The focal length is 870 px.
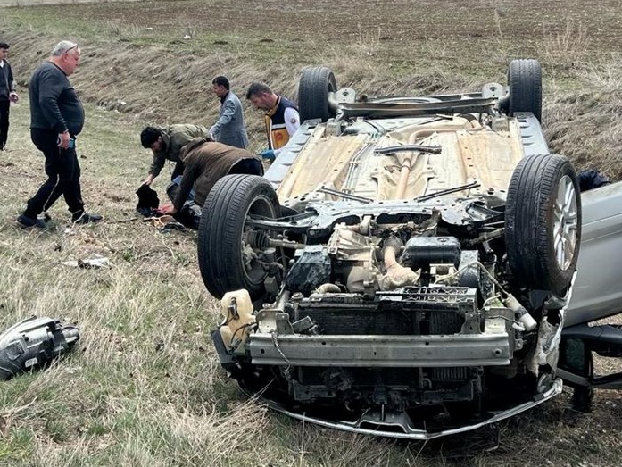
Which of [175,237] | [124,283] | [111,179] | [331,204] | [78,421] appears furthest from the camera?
[111,179]

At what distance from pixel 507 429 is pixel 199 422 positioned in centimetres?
169

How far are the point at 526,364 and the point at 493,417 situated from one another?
0.31 meters

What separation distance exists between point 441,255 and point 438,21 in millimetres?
20864

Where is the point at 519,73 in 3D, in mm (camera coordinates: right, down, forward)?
(1705, -1307, 6986)

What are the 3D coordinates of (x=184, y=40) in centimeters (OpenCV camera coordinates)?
(-319, -489, 2252)

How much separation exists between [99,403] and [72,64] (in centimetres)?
405

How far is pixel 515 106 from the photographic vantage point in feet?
23.2

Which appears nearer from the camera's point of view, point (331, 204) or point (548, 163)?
point (548, 163)

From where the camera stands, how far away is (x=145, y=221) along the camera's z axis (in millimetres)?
8460

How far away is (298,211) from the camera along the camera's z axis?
5.32m

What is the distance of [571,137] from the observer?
10.4 metres

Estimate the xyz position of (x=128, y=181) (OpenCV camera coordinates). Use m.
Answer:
(-2.30, -0.65, 11.29)

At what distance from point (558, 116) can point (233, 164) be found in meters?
5.52

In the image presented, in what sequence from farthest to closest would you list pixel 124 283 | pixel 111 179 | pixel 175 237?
1. pixel 111 179
2. pixel 175 237
3. pixel 124 283

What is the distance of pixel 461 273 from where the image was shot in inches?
163

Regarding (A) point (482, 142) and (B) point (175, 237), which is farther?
(B) point (175, 237)

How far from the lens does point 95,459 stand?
3741mm

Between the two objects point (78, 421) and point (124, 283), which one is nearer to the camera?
point (78, 421)

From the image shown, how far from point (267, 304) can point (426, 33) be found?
57.3ft

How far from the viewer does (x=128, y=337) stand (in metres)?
5.33

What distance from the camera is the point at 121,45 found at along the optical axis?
870 inches

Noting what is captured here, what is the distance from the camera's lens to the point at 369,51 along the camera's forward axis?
57.6 ft
